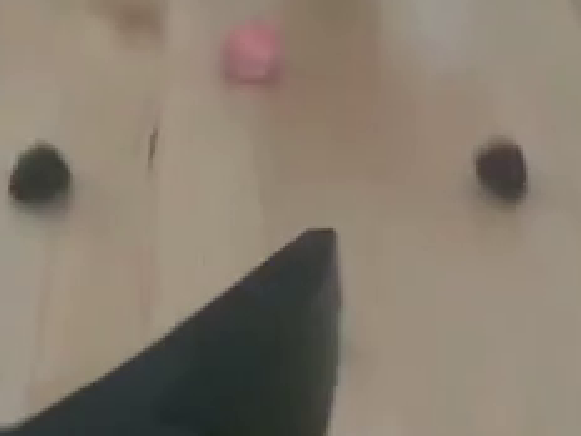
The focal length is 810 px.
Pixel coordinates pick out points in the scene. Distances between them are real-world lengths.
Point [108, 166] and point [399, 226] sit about 13 centimetres from each other.
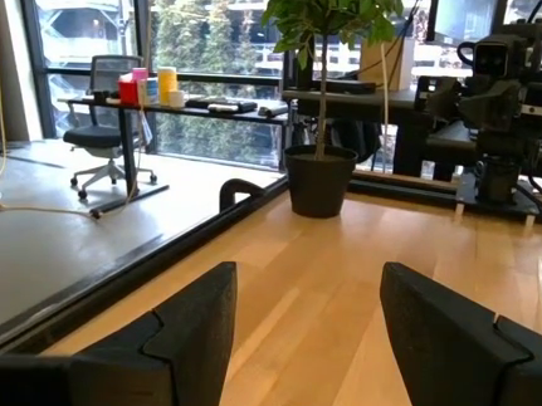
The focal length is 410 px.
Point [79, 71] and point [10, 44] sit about 67 centimetres from each other.
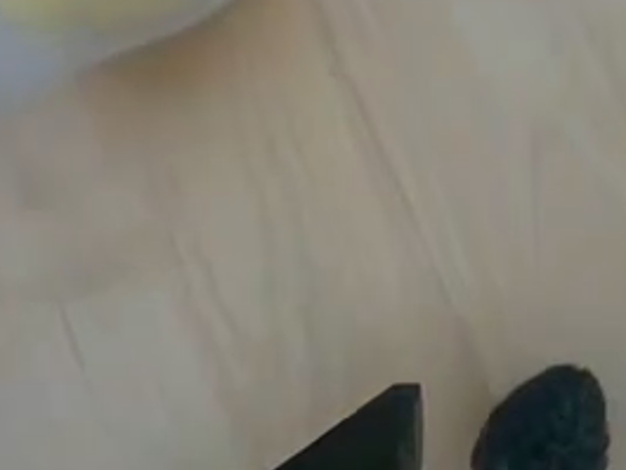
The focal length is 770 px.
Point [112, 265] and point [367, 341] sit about 5 centimetres from each other.
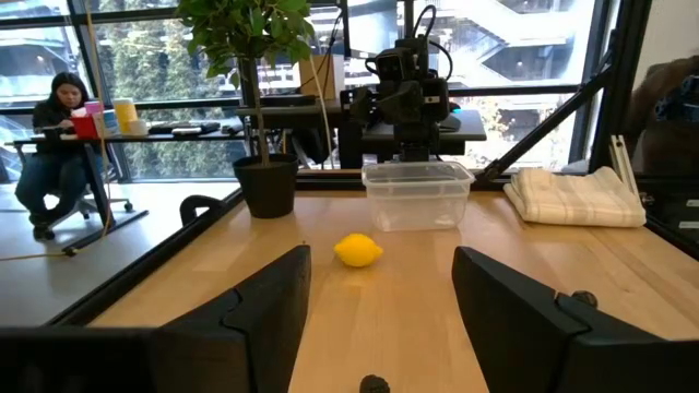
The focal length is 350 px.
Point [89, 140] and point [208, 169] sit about 135 centimetres from each other.
